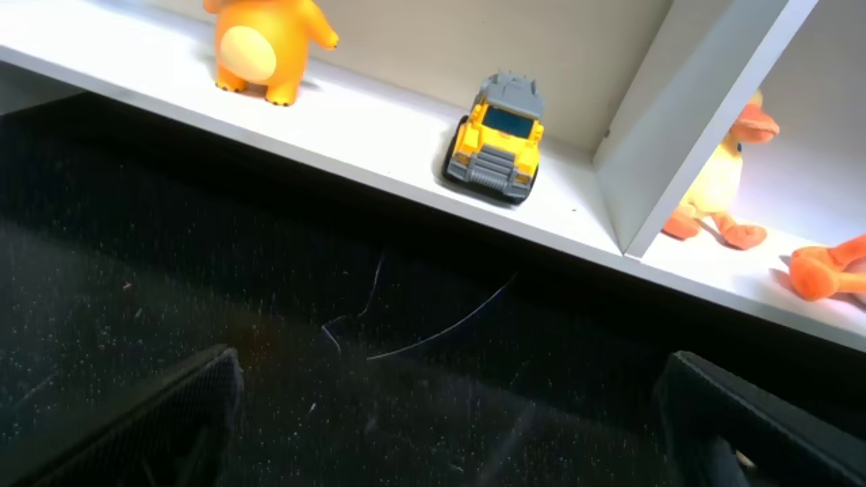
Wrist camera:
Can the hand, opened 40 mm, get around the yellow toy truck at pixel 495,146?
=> no
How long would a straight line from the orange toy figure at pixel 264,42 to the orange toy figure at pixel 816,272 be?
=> 439 mm
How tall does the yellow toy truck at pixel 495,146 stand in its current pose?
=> 70 mm
